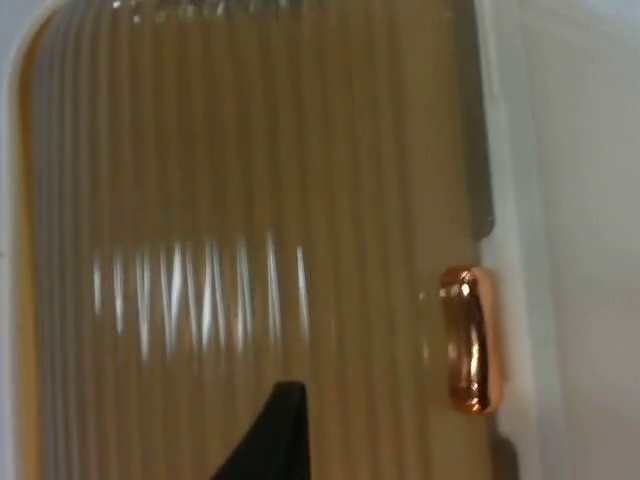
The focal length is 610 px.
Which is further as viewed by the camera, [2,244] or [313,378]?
[2,244]

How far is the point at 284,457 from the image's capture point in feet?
0.289

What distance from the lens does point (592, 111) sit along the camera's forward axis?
0.824ft

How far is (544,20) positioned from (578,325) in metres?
0.119

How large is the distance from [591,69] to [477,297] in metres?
0.125

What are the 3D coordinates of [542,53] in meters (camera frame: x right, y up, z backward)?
(0.083, 0.075, -0.234)

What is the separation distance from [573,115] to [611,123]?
1.20 inches

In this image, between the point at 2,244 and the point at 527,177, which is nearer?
the point at 527,177

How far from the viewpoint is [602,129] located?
0.836 ft

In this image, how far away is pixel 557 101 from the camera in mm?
235

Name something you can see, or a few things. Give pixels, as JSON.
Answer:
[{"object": "ribbed brown see-through lid", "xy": [250, 199]}]

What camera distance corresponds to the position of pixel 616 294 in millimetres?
246

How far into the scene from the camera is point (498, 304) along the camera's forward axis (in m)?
0.200

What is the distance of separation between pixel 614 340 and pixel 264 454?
195 millimetres

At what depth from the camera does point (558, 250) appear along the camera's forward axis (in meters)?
0.224

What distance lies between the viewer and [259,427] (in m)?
0.097

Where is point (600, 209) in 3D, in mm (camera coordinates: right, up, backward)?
(110, 16, -245)
